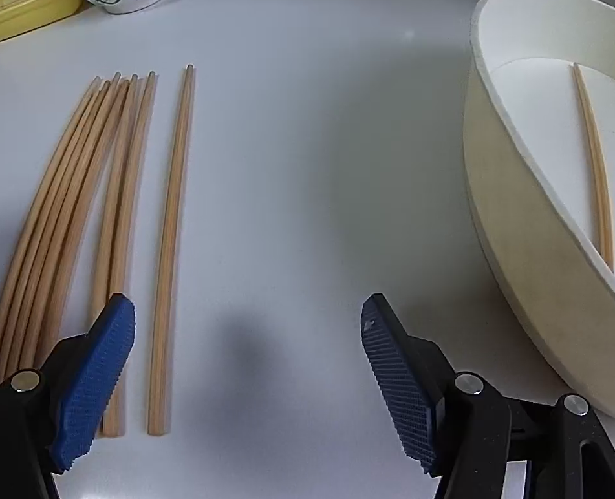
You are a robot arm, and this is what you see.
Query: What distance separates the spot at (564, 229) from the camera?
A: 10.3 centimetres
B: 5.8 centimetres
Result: A
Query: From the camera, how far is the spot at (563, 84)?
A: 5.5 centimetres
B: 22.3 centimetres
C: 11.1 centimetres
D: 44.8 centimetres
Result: B
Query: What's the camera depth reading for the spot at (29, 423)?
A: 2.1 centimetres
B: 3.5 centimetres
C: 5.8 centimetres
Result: C
